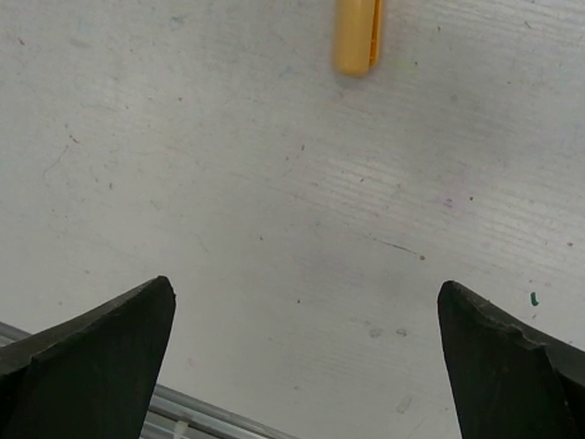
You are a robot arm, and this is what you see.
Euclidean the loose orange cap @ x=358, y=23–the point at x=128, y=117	14.0 centimetres.
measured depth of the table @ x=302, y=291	28.9 centimetres.
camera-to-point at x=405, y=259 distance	26.4 centimetres.
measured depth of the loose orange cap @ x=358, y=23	21.3 centimetres.
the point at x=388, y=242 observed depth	26.3 centimetres.
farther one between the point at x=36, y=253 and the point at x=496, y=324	The point at x=36, y=253.
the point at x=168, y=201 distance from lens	29.4 centimetres.
